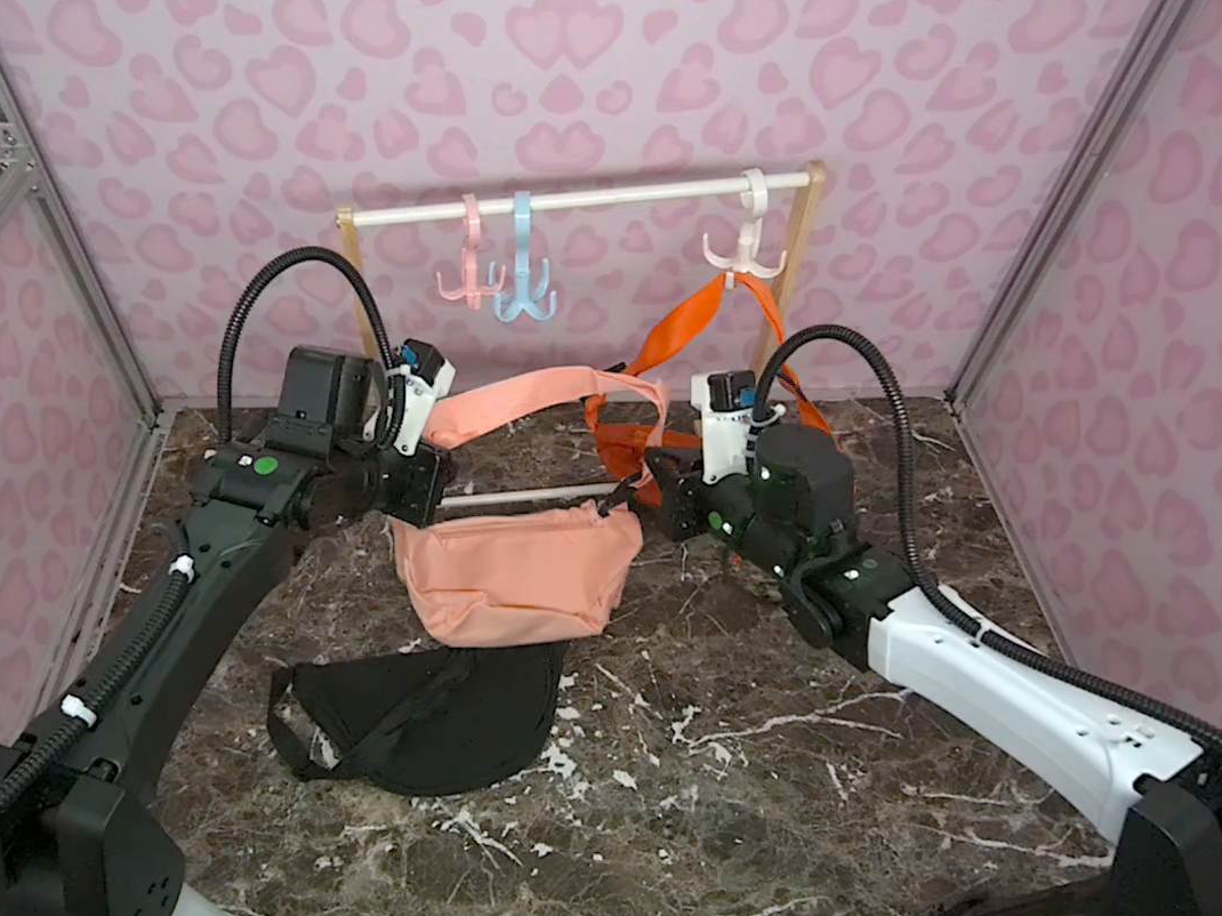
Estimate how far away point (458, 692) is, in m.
0.938
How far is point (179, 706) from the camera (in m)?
0.485
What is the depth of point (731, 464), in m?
0.736
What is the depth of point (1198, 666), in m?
0.860
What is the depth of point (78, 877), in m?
0.421
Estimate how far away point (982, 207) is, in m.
1.039
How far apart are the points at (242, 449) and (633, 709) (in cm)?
54.8
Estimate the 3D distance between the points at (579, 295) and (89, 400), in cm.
66.6
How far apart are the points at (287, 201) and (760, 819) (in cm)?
87.0
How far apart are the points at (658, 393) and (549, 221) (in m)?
0.379
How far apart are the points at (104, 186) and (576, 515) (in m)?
0.675
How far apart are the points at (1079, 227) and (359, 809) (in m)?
1.055
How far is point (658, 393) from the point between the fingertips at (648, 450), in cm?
6.6
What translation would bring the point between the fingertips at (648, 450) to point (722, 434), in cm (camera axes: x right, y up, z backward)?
4.5, 1.1, 10.3
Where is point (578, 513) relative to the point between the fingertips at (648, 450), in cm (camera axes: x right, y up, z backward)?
-5.5, -6.7, -14.0
